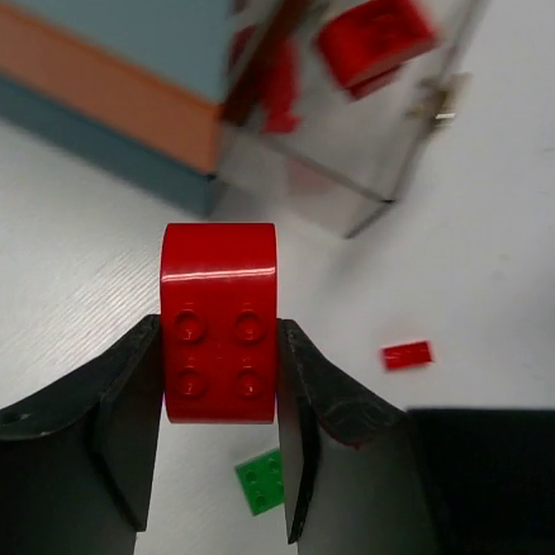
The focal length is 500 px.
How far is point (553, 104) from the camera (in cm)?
41.3
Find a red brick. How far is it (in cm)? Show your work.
Pixel: (219, 288)
Edges: (218, 223), (218, 422)
Apparent size = 422 - 223 = 199 px
Physical size ≈ 5.7 cm
Depth = focal length · physical size / apparent size = 500 · 5.7 / 199 = 14.3 cm
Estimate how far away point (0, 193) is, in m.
0.351
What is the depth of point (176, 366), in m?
0.137
